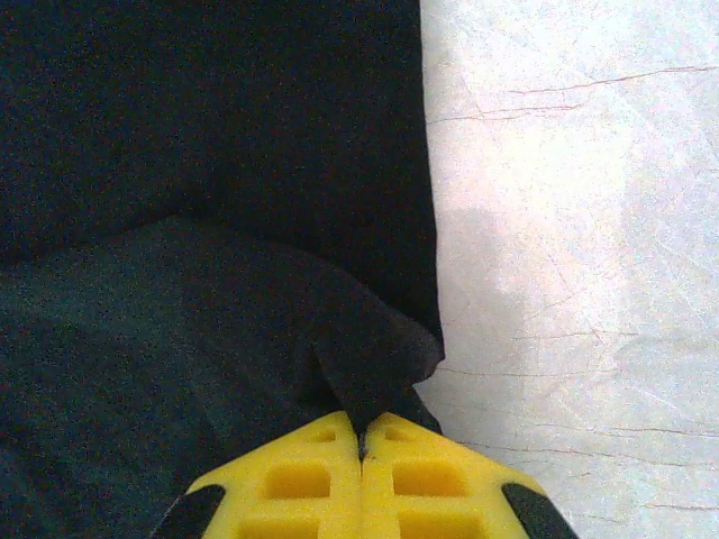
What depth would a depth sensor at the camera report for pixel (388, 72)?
15.3 centimeters
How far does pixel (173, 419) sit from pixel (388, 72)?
15.8 centimeters
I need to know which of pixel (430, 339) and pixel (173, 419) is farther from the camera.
pixel (173, 419)
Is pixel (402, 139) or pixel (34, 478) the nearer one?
pixel (402, 139)
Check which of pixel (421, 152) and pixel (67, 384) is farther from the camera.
pixel (67, 384)
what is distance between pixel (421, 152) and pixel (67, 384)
17.8 centimeters
